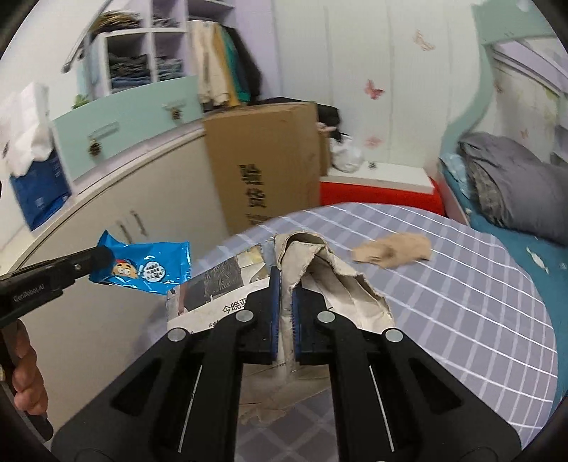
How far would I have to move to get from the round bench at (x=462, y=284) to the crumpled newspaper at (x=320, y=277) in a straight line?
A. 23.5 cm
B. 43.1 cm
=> A
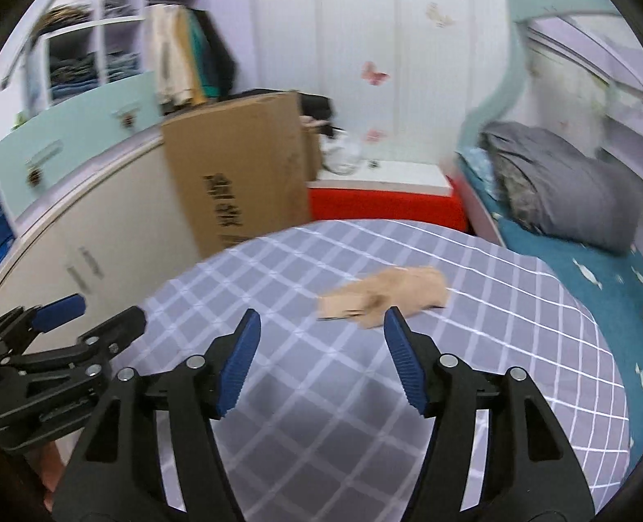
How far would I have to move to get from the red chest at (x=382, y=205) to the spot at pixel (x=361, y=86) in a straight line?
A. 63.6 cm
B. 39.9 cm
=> A
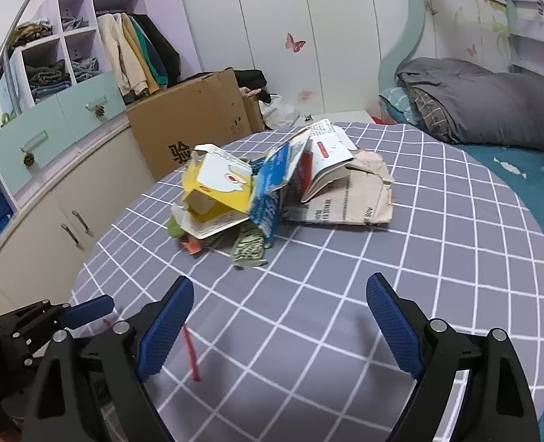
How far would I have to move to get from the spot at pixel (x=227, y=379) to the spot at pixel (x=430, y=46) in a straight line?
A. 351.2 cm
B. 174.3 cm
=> B
